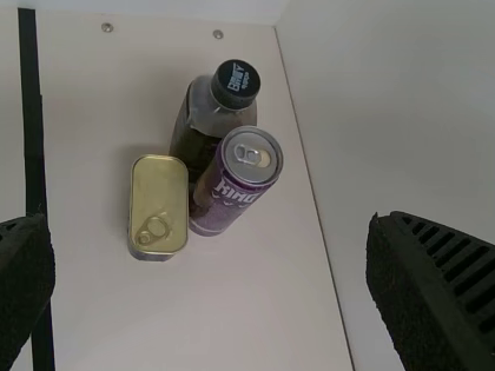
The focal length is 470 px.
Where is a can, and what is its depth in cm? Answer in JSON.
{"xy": [244, 169], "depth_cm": 37.5}
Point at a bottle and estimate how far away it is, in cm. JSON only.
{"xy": [220, 100], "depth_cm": 39.1}
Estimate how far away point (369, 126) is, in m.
0.470
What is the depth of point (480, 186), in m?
0.353
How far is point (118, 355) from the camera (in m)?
0.435
